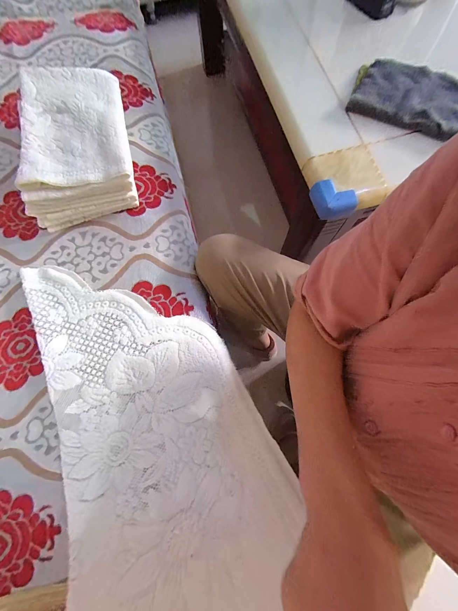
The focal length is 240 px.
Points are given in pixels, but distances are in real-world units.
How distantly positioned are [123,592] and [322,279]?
1.389 ft

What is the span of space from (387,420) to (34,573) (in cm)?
51.7

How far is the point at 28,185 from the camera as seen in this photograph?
0.411m

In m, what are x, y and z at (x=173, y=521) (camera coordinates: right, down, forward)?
(-0.076, 0.294, 0.329)

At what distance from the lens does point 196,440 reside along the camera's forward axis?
1.233ft

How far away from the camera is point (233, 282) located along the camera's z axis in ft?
1.466

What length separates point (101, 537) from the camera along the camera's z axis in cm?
32.0

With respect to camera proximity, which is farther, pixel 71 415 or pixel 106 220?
pixel 106 220

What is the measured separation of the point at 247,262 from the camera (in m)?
0.431

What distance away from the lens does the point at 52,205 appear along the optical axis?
44.4 cm

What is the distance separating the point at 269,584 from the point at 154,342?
1.098 feet

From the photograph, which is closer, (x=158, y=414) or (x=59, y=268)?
(x=158, y=414)

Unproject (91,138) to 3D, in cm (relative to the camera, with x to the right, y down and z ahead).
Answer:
(-26.3, -32.0, 46.3)

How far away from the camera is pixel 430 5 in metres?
0.563

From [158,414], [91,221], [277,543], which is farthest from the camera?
[91,221]

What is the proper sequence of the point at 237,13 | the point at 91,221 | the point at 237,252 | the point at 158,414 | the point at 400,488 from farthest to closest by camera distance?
the point at 237,13, the point at 91,221, the point at 237,252, the point at 158,414, the point at 400,488

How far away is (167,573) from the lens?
0.289 m

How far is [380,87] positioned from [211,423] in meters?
0.679

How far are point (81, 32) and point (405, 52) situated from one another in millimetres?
887

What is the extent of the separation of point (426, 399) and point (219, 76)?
1605 mm

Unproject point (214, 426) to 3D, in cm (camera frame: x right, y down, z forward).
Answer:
(-2.4, 19.6, 39.3)

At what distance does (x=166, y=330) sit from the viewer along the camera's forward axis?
42.9cm

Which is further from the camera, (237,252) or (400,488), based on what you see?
(237,252)
